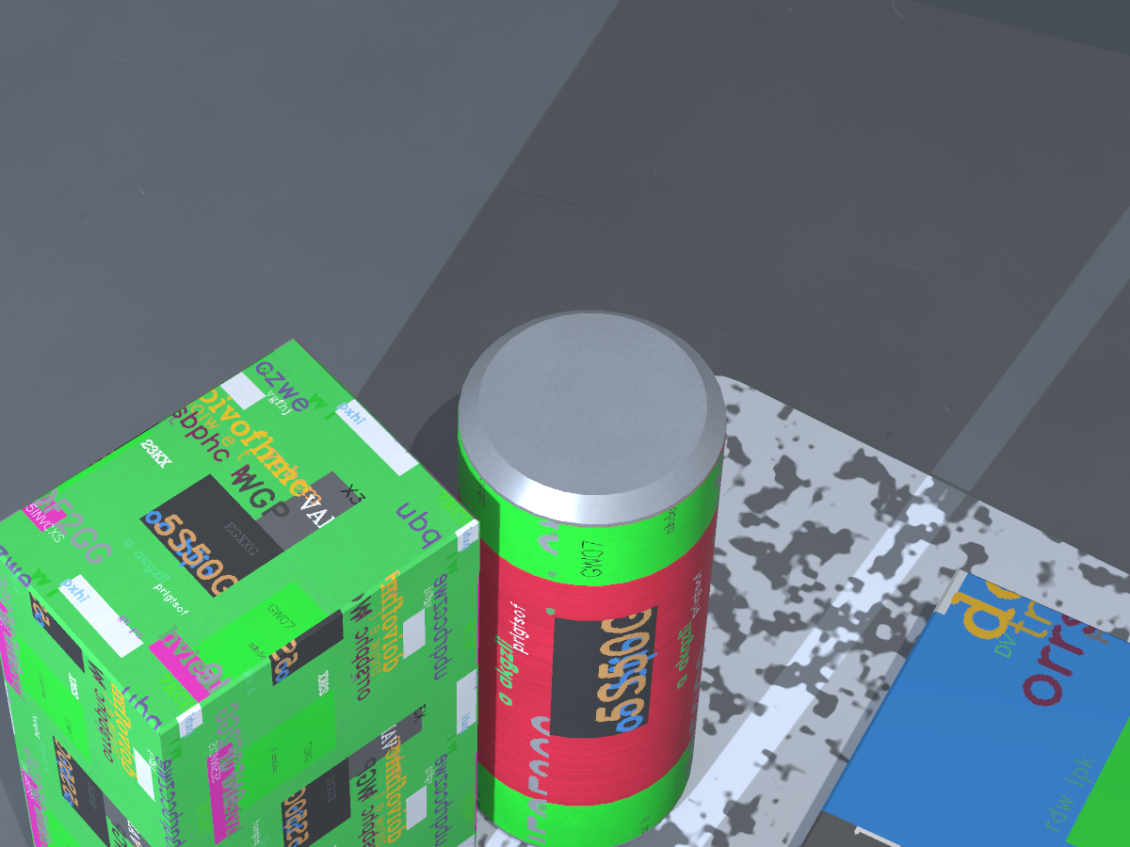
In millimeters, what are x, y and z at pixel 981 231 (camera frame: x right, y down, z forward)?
(105, -49, 922)

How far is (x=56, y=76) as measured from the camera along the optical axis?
3.102ft

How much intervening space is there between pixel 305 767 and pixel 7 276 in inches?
8.95

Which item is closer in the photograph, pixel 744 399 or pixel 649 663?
pixel 649 663

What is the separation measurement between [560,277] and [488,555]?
19.1cm

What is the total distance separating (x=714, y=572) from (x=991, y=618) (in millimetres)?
110

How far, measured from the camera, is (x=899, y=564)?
2.820 feet

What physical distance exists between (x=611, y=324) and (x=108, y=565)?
11.2 centimetres

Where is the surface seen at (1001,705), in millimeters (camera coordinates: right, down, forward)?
(89, 58, 749)

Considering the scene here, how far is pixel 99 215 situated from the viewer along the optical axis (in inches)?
36.14

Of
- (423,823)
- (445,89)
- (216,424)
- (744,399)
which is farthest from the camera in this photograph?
(445,89)

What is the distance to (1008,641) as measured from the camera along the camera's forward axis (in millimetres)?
758

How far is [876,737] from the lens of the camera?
2.439ft

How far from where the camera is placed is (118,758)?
705 millimetres

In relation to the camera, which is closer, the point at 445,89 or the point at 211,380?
the point at 211,380

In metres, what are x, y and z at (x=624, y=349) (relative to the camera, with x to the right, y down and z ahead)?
(0.012, -0.015, 0.726)

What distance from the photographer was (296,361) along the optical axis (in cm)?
72.7

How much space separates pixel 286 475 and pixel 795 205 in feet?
0.827

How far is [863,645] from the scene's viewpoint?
2.775 ft

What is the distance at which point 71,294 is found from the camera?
90.3cm

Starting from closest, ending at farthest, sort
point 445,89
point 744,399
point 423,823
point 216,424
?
point 216,424
point 423,823
point 744,399
point 445,89

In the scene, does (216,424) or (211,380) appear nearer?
(216,424)

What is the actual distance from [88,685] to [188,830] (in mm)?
36
